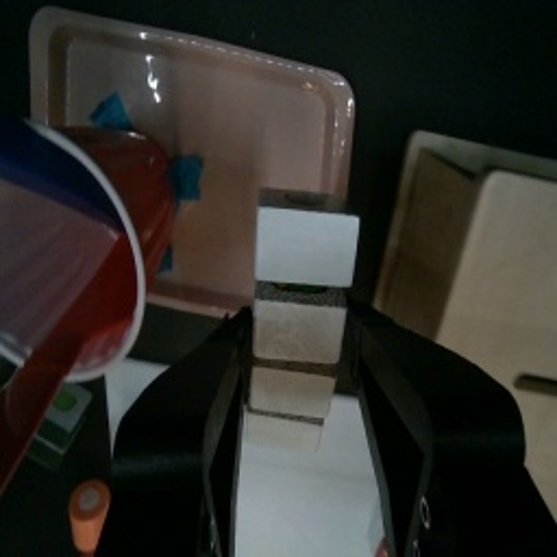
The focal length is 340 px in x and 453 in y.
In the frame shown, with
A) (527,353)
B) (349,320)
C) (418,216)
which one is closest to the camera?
(349,320)

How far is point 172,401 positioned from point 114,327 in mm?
112

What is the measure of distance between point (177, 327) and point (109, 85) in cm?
15.0

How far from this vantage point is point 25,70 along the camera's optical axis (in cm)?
23.7

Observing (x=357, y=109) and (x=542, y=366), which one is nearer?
(x=542, y=366)

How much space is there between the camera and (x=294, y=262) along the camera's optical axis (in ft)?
0.407

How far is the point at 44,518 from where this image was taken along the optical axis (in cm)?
39.0

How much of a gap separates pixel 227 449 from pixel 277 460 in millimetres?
253

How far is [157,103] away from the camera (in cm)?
23.6

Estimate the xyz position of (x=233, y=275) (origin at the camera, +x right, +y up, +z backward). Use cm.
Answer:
(-3.7, 0.1, -27.7)

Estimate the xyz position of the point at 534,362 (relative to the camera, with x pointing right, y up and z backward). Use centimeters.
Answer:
(13.0, -3.3, -17.3)

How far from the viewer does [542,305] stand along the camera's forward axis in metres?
0.163

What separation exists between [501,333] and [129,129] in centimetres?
24.8

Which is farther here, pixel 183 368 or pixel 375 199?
pixel 375 199

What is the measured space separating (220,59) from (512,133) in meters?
0.205

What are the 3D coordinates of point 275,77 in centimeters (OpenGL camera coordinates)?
(-0.3, 10.0, -22.8)

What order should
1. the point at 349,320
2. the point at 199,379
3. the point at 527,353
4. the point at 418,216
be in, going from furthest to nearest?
the point at 418,216 > the point at 527,353 > the point at 349,320 > the point at 199,379

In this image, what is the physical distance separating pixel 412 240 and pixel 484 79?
0.094 m

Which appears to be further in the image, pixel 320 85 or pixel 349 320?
pixel 320 85

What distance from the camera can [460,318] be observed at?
167 mm

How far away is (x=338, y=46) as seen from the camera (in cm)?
22.5

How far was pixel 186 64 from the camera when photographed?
22.8cm

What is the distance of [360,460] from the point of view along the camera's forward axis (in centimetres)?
33.7
